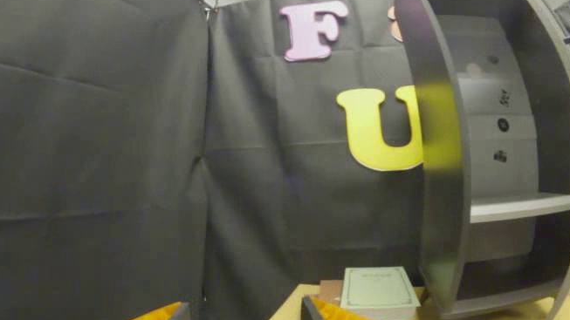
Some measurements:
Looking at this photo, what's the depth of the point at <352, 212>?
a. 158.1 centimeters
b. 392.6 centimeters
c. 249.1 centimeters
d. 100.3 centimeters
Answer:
d. 100.3 centimeters
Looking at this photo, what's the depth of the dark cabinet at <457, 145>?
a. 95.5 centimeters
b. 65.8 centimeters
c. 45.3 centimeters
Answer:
c. 45.3 centimeters
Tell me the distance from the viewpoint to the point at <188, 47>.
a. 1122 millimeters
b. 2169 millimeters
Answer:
a. 1122 millimeters
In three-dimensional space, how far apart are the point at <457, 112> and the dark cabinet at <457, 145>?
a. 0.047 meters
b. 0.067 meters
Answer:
b. 0.067 meters
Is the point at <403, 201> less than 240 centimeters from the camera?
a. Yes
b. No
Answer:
a. Yes
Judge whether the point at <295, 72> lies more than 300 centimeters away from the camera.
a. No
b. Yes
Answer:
a. No
